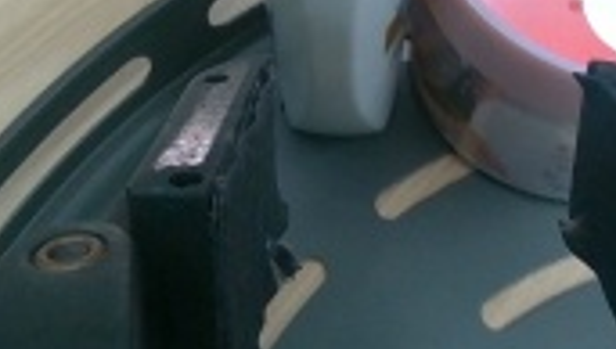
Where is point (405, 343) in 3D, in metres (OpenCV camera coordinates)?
(0.025, 0.043, 0.204)

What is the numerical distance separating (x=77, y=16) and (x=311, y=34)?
0.121m

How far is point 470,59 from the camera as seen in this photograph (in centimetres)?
17.2

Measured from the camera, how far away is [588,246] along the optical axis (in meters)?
0.101

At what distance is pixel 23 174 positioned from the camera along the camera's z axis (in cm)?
21.8

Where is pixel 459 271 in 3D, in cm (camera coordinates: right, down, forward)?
(4.1, 2.6, 20.9)

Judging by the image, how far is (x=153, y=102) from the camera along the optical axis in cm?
22.7

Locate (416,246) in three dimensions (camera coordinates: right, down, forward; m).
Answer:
(0.029, 0.019, 0.212)

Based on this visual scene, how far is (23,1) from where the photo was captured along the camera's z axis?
0.819 ft

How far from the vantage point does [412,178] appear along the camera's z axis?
0.219 m

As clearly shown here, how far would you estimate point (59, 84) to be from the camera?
193 mm

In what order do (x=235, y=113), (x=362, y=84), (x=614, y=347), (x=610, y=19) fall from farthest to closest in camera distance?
1. (x=614, y=347)
2. (x=362, y=84)
3. (x=610, y=19)
4. (x=235, y=113)

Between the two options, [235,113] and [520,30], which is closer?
[235,113]

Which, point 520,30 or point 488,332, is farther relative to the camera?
point 488,332

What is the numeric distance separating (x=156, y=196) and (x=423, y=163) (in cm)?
15.2

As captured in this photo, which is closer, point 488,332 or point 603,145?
point 603,145

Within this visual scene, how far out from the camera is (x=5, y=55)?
0.243 meters

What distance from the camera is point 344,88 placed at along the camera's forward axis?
0.592 ft

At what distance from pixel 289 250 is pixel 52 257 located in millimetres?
143

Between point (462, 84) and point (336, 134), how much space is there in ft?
0.154

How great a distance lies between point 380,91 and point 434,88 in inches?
0.80

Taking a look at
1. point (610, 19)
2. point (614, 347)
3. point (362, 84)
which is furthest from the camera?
point (614, 347)

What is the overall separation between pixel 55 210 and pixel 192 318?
149mm
